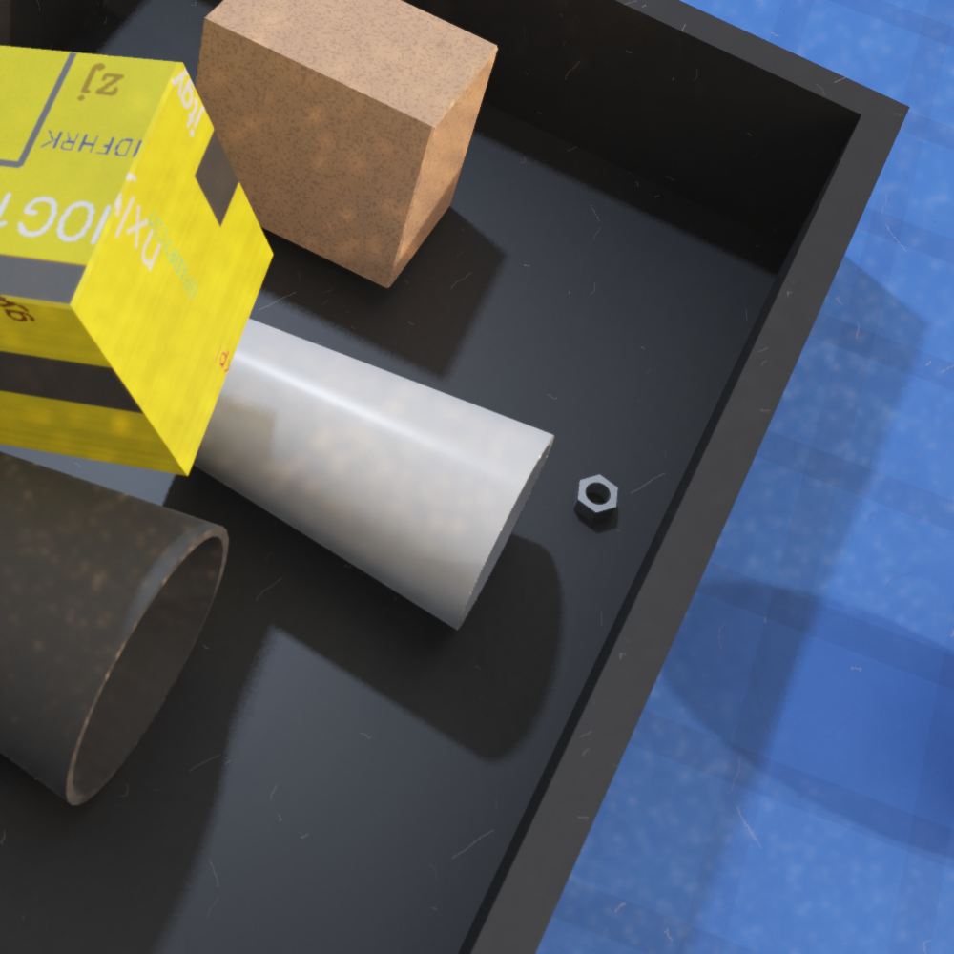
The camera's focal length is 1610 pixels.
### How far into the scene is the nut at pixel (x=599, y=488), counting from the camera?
The nut at pixel (x=599, y=488) sits about 0.535 m away.

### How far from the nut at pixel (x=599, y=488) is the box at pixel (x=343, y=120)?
Somewhere around 0.145 m.

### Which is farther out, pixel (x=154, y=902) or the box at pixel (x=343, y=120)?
The box at pixel (x=343, y=120).

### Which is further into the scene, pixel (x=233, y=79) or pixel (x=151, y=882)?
That would be pixel (x=233, y=79).

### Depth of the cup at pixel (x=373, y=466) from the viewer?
Its depth is about 0.461 m.

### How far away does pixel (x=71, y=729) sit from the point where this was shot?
That's 0.397 m.

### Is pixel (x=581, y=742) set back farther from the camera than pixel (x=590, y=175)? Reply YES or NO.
NO

